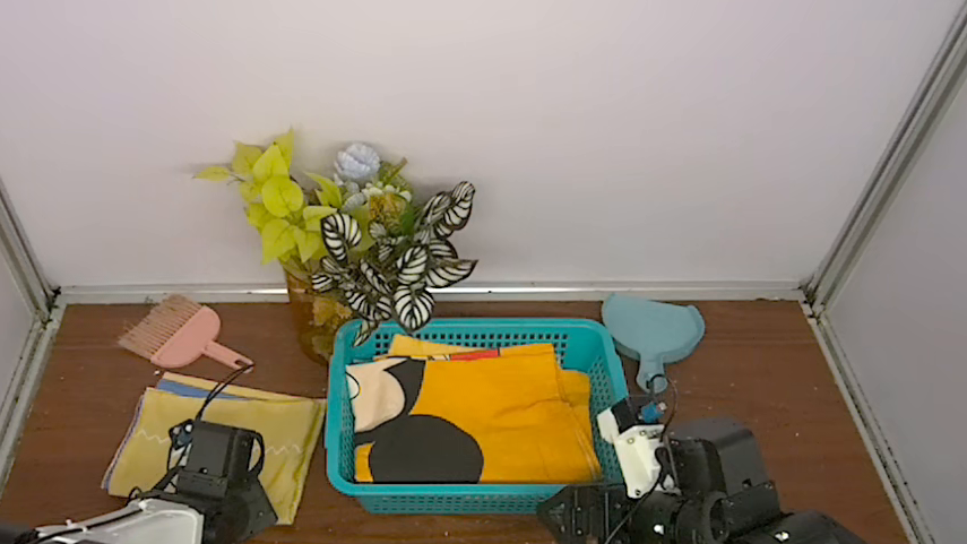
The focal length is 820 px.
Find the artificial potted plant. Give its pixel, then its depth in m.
(369, 241), 0.932 m
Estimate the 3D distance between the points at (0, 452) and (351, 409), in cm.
49.7
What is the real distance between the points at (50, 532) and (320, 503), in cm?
48.7
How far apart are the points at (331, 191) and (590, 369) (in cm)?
40.0
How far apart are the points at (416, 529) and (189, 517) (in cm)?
36.6
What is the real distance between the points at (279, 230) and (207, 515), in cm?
37.0
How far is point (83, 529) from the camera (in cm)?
55.8
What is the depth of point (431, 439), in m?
1.000
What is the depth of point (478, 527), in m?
0.984
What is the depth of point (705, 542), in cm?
66.3
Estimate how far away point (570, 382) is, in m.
1.049
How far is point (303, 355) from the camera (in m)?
1.163
